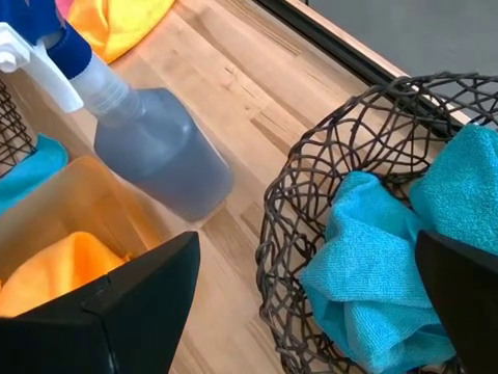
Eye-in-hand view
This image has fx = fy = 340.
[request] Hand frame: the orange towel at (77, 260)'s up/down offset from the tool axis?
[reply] down: 0.144 metres
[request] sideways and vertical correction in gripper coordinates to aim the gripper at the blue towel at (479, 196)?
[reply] right: 0.145 metres, down: 0.043 metres
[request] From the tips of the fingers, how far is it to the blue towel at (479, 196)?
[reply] 0.211 metres
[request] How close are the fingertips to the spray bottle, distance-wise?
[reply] 0.227 metres
